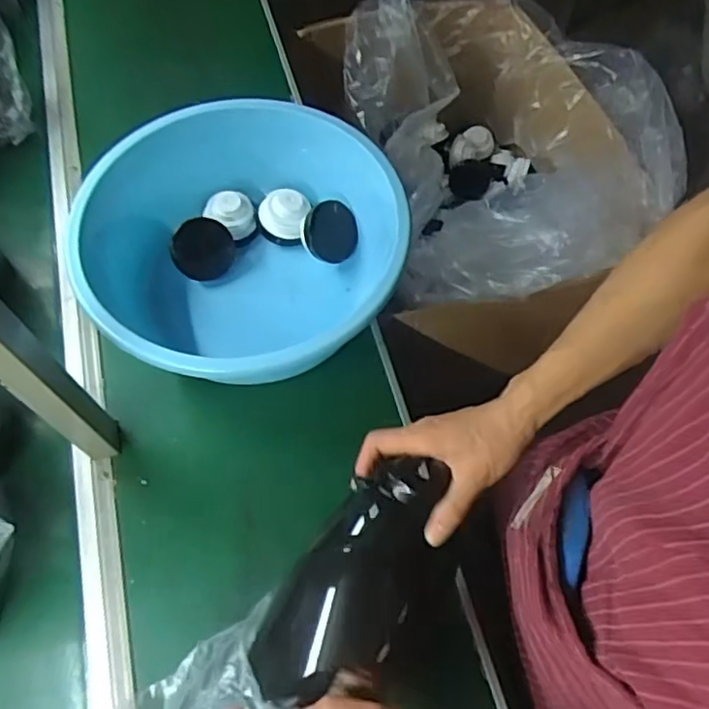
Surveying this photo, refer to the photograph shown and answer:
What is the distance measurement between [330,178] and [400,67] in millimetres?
392

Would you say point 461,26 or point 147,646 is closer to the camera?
point 147,646

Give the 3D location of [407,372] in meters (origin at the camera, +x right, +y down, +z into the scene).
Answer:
(0.082, 0.028, 0.982)

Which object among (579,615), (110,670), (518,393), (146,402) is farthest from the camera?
(146,402)

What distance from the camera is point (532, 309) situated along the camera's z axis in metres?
0.81

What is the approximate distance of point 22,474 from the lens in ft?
2.26

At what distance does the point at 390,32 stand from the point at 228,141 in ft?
1.57

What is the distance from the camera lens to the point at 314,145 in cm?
77.3

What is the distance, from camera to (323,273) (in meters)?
0.80

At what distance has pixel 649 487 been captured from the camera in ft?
1.18

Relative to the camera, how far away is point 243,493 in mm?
684

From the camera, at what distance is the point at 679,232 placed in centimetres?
42.7

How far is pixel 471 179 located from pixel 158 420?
2.490 ft

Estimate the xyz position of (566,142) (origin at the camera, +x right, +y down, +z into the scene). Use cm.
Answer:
(34.3, -34.3, 101.9)

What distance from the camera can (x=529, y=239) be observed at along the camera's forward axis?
30.11 inches

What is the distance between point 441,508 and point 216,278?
1.411 ft

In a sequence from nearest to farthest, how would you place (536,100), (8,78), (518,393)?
(518,393)
(8,78)
(536,100)

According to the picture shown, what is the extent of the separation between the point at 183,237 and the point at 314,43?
0.51 meters

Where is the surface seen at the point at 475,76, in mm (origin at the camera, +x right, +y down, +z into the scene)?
(222, -512, 1157)

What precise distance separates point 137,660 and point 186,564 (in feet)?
0.31

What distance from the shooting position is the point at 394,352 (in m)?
0.97

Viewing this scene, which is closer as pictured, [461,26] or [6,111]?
[6,111]

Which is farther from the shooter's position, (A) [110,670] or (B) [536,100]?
(B) [536,100]
